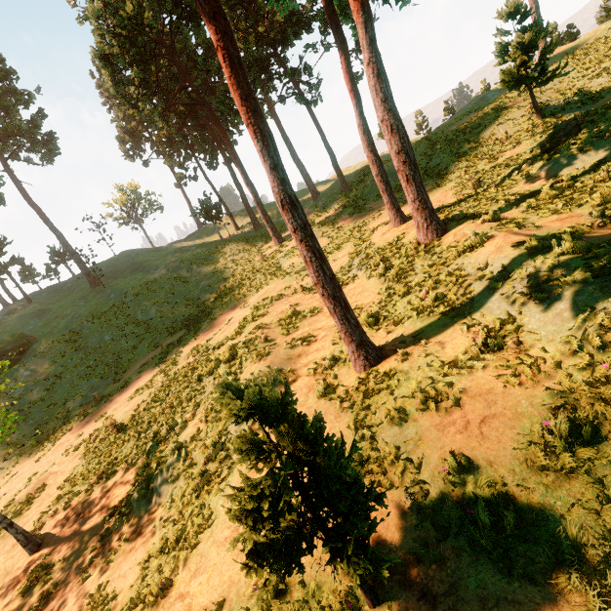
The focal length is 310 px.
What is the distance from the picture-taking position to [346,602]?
13.8 ft

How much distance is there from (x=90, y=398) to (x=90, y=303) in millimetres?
16708

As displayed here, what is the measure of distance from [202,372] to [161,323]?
17.5m

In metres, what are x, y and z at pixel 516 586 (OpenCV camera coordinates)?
(2.37, 3.15, 3.50)

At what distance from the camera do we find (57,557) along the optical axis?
1002 cm

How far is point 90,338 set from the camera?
29.4m

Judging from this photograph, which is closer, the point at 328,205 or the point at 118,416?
the point at 118,416

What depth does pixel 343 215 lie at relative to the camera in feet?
86.4

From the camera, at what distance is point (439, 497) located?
15.5 feet

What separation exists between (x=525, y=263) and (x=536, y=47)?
56.2 feet

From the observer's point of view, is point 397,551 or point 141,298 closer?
point 397,551

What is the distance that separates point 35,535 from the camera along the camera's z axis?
465 inches

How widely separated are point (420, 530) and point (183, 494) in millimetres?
6835

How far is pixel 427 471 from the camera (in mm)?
5102

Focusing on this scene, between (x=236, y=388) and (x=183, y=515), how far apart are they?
6.64 meters

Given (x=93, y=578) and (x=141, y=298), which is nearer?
(x=93, y=578)

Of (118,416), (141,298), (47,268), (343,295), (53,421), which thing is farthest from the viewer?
(47,268)

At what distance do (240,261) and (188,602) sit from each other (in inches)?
1122

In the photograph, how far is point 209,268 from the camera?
3302cm

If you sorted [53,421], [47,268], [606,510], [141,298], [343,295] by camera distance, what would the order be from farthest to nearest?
[47,268] > [141,298] > [53,421] > [343,295] > [606,510]

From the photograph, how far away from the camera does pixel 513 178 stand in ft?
47.2

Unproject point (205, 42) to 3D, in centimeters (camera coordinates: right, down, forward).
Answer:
(-990, -2609, 3092)

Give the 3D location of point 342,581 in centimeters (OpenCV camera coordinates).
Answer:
(54, 404, 459)
